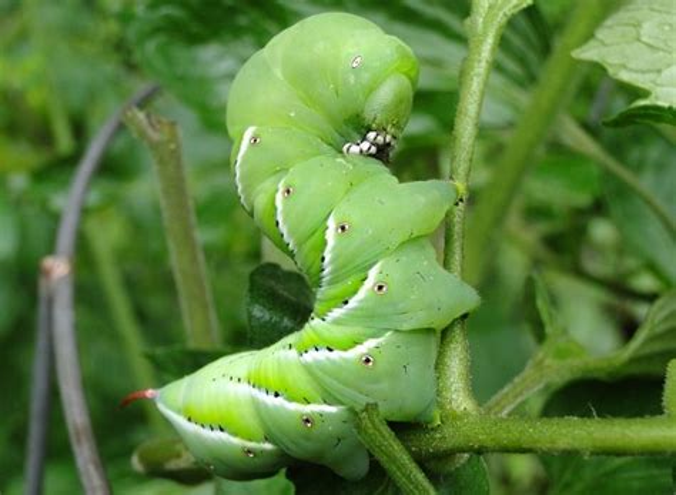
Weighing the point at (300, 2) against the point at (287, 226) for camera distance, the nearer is the point at (287, 226).
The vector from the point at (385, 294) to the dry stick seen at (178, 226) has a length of 5 cm.
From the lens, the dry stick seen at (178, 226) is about 23 cm away.
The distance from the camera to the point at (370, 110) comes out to 20 cm.
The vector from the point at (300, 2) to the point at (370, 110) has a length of 5 cm.
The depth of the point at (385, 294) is 18 cm.
